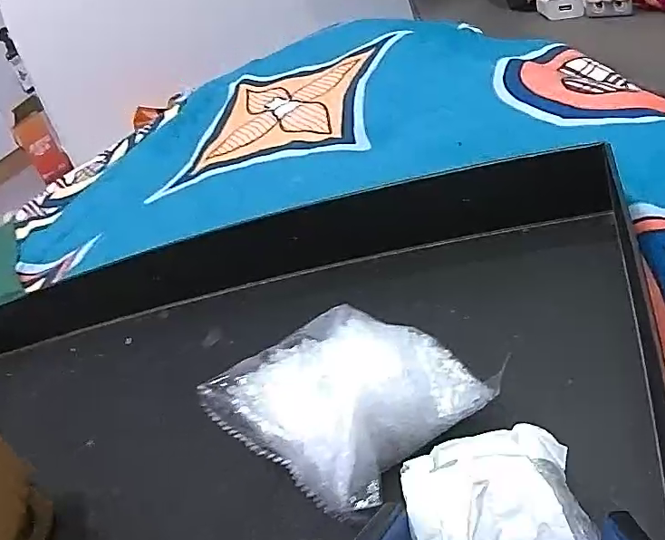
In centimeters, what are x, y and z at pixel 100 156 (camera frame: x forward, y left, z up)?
(60.5, 22.2, 10.9)

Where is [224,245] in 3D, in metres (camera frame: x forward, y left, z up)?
(0.302, 0.049, 0.012)

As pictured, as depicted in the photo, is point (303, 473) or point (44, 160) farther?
point (44, 160)

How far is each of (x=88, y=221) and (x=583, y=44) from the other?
1.317ft

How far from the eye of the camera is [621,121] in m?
0.302

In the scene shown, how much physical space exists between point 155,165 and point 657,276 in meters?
0.400

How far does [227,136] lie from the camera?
0.500 metres

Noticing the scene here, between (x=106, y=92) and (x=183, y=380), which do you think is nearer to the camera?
(x=183, y=380)

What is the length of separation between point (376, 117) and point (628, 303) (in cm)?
24.4

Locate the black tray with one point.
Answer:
(609, 192)

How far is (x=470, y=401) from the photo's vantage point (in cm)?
19.2

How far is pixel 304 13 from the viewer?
4.906 feet

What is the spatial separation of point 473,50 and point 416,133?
4.30 inches

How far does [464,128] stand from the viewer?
1.193 feet

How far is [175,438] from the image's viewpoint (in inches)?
10.10

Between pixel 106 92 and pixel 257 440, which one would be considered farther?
pixel 106 92

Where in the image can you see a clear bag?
(343, 397)

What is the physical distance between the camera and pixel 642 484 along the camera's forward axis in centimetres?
16.3

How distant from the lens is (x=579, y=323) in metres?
0.215
